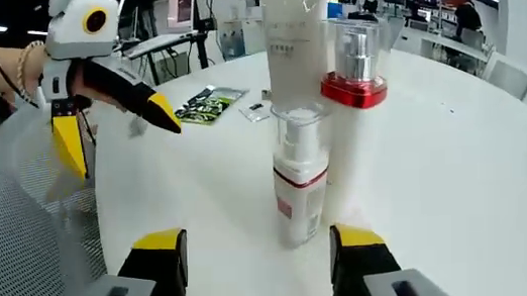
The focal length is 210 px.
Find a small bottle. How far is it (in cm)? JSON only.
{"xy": [300, 159], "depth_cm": 11.4}
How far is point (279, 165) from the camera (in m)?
0.13
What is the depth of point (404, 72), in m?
0.53
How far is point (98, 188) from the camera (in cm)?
24.6
